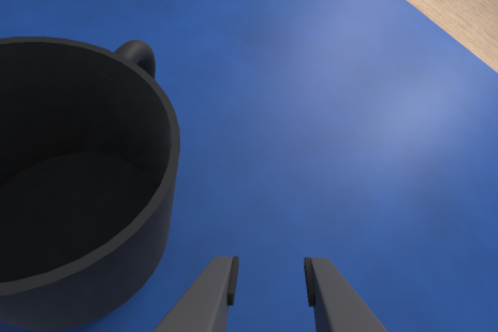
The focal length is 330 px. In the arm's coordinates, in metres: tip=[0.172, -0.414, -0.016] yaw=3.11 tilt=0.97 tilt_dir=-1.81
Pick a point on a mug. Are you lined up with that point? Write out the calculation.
Mug: at (77, 178)
Going straight down, the gripper lands at: (228, 298)
Offset right in the image ≈ -0.088 m
Offset up in the image ≈ 0.053 m
Image right, in the arm's axes = (cos(yaw), sin(yaw)) = (cos(3.11), sin(3.11)) = (-1.000, 0.032)
Image up, in the arm's axes = (-sin(yaw), cos(yaw)) = (-0.032, -1.000)
Move = offset right × image right + offset up × image up = -0.088 × (-1.000, 0.032) + 0.053 × (-0.032, -1.000) = (0.086, -0.056) m
Goal = tip + move = (0.172, -0.414) + (0.086, -0.056) = (0.258, -0.470) m
Length of the move = √(0.086² + (-0.056)²) = 0.103 m
Lined up (within 0.02 m)? 0.103 ≥ 0.02, so no
